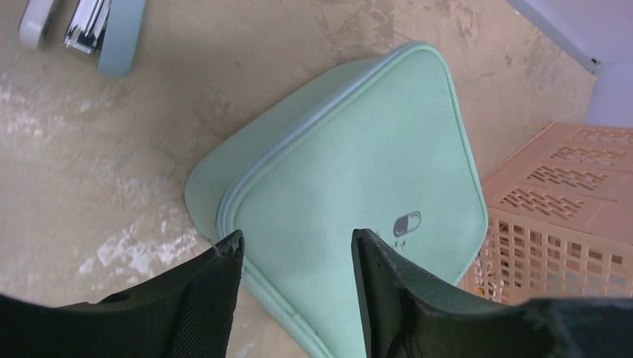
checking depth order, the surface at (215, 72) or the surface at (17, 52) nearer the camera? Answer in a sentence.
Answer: The nearer one is the surface at (17, 52).
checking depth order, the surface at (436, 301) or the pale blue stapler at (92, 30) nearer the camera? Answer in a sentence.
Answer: The nearer one is the surface at (436, 301).
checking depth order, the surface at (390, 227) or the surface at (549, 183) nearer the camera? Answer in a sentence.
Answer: The nearer one is the surface at (390, 227).
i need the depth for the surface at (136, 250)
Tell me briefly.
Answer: About 240 millimetres from the camera.
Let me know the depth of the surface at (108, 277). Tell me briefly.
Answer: Around 232 millimetres.
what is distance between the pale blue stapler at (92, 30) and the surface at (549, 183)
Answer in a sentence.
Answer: The distance is about 543 millimetres.
